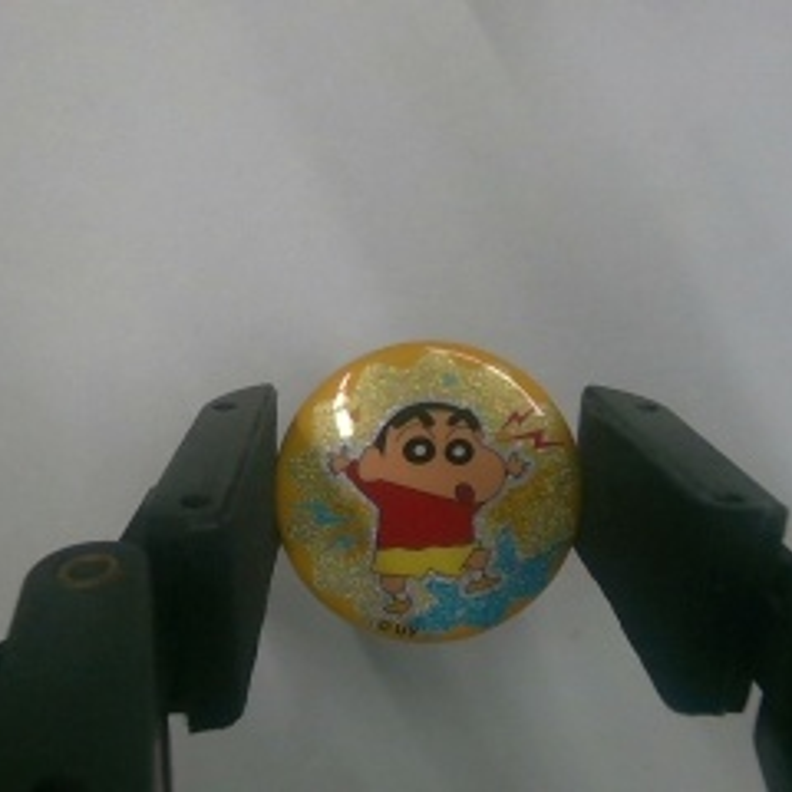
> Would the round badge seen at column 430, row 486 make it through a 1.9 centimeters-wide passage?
No.
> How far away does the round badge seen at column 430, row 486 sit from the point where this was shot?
About 8.4 centimeters.
